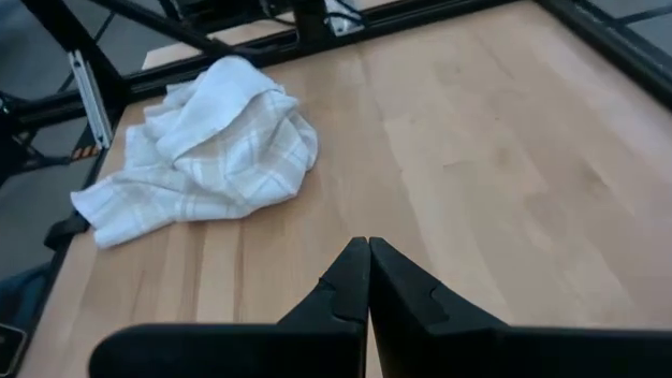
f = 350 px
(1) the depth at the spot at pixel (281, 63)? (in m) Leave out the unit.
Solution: 0.591
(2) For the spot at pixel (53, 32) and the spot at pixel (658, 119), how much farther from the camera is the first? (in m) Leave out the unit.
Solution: 0.144
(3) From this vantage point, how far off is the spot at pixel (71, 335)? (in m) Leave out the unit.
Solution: 0.354
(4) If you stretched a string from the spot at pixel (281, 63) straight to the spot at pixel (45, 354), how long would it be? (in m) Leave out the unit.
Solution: 0.492
